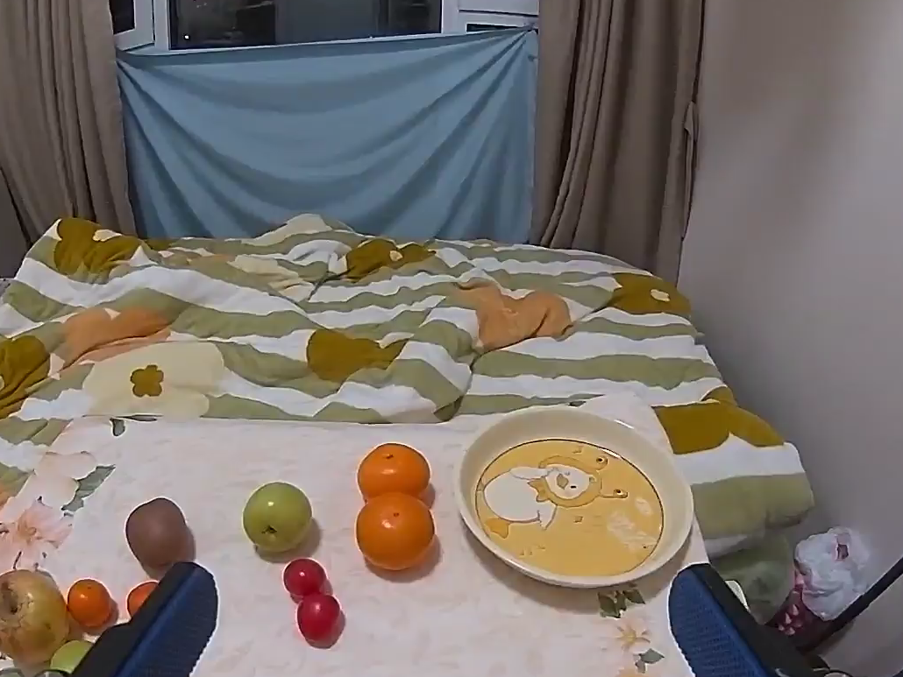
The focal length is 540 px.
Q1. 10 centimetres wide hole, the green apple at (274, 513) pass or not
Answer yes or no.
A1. Yes.

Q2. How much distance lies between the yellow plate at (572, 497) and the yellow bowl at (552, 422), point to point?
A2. Approx. 8 centimetres.

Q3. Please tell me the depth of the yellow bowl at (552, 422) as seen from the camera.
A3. Approx. 50 centimetres.

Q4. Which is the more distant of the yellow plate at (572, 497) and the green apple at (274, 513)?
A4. The yellow plate.

